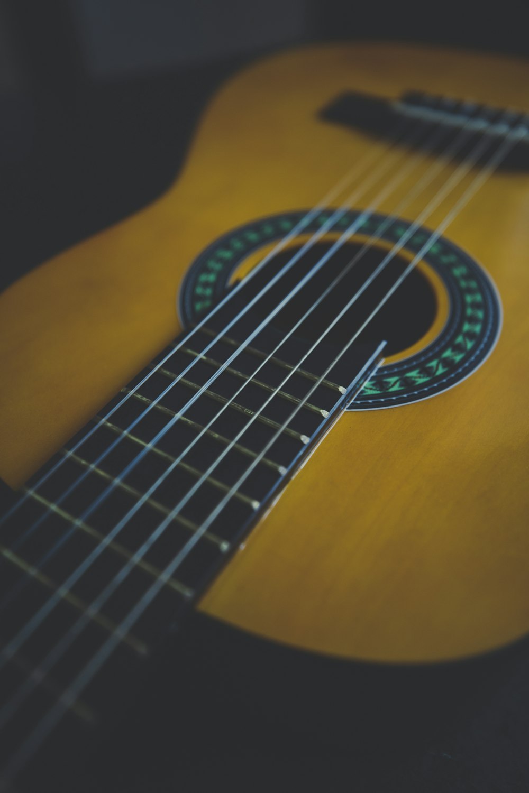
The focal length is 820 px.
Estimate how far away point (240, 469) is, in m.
0.26
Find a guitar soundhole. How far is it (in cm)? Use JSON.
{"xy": [384, 324], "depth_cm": 36.7}
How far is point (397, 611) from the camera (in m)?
0.24
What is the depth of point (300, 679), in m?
0.24
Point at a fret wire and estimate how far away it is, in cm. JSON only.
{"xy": [139, 496], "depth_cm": 24.9}
